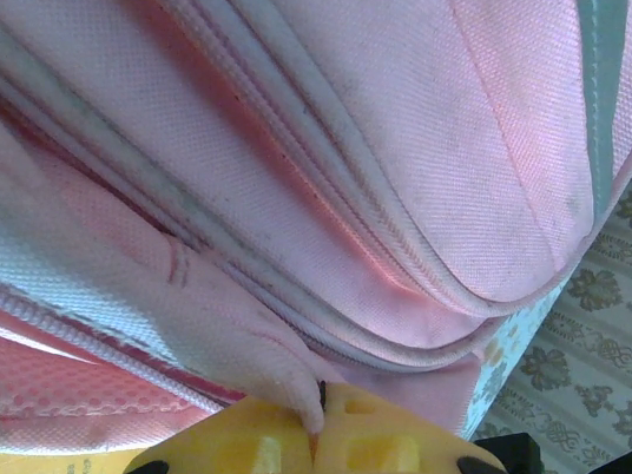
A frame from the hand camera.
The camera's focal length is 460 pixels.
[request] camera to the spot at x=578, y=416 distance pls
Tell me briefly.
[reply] Depth: 660 mm.
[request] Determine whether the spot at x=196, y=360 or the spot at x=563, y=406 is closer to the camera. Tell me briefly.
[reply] Going with the spot at x=196, y=360.
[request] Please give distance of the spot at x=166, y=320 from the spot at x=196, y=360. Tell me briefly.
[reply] 8 mm
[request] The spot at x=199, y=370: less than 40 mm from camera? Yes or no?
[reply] No.
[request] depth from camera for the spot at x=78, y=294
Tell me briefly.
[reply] The spot at x=78, y=294 sits about 67 mm away.
